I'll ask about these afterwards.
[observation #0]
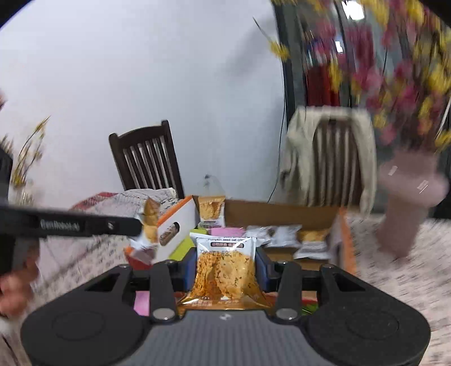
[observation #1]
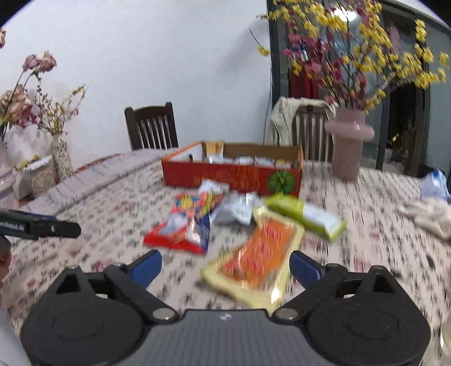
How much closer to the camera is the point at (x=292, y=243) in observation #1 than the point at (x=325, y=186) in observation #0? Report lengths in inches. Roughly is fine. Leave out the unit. 31
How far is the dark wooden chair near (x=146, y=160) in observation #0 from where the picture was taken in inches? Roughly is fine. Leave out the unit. 39
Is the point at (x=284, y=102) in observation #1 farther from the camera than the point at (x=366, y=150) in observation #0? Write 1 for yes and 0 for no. 1
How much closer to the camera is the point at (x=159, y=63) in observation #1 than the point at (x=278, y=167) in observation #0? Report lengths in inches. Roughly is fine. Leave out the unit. 25
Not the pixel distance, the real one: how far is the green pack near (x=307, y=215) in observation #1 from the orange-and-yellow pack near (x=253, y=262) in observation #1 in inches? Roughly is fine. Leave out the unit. 5
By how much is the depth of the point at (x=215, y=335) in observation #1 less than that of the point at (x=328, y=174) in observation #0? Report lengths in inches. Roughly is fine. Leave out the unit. 39
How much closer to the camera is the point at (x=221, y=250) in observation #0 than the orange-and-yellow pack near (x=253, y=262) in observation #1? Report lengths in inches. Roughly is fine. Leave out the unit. 4
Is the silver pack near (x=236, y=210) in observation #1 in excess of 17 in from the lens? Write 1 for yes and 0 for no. 0
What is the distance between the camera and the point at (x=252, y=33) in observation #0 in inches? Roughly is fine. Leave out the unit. 51
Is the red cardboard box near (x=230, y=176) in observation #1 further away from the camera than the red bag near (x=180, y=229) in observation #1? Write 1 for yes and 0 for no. 1
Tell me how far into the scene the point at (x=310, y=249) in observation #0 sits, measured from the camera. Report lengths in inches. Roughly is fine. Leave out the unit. 13
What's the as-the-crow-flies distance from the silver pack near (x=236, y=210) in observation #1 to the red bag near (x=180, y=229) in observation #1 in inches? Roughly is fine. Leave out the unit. 4
